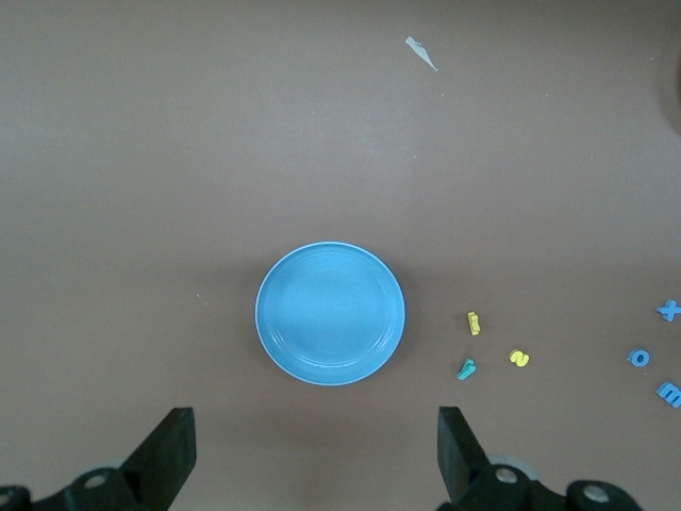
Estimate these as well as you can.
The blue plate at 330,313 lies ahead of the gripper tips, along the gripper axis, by 40.2 centimeters.
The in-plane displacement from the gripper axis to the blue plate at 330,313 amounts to 0.9 centimeters left and 4.7 centimeters down.
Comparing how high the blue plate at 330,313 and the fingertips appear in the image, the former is higher.
